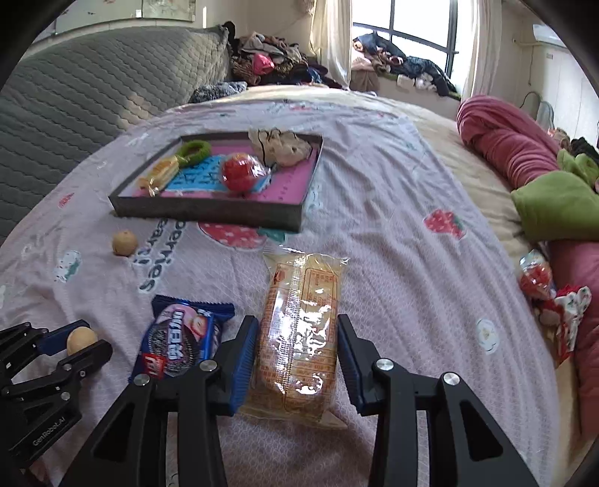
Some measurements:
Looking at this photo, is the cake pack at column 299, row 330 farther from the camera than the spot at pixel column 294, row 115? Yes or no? No.
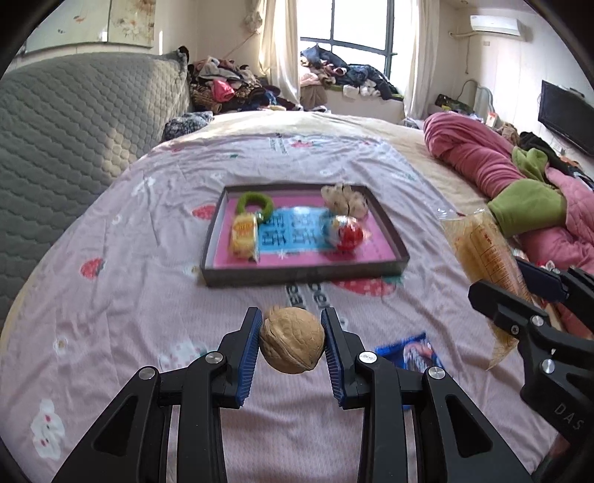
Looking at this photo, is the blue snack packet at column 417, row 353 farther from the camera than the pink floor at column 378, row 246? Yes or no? No.
